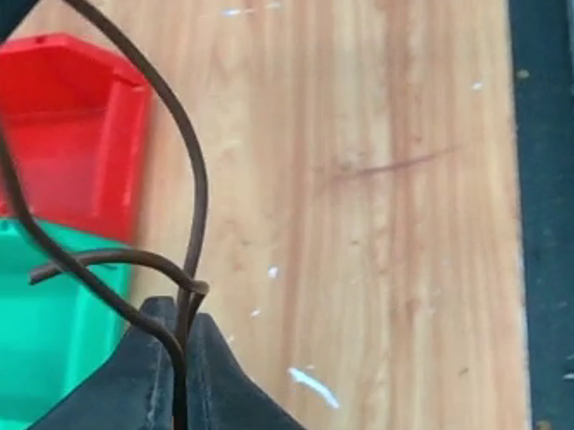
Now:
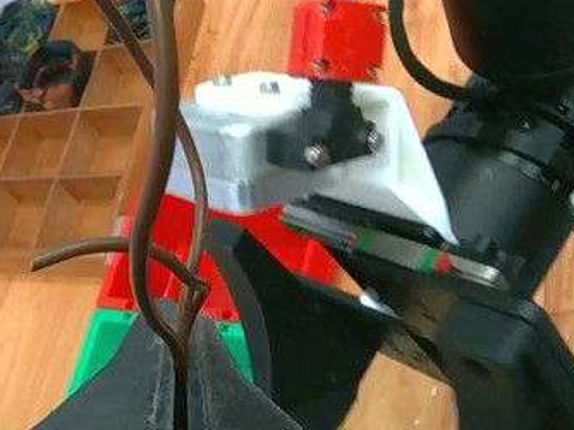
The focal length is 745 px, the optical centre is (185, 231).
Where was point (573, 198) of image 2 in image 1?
moved
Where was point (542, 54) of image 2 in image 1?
moved
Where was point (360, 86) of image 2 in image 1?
moved
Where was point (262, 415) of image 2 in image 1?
on the gripper
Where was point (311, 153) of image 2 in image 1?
moved
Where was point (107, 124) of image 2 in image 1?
out of view
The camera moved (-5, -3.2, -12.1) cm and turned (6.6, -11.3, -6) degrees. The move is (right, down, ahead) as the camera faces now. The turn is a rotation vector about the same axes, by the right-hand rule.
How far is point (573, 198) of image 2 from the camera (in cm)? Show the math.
In image 1: it moved, so can't triangulate
Depth ≈ 23.9 cm
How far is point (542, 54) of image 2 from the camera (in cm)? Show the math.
In image 1: it moved, so can't triangulate
Depth ≈ 21.2 cm
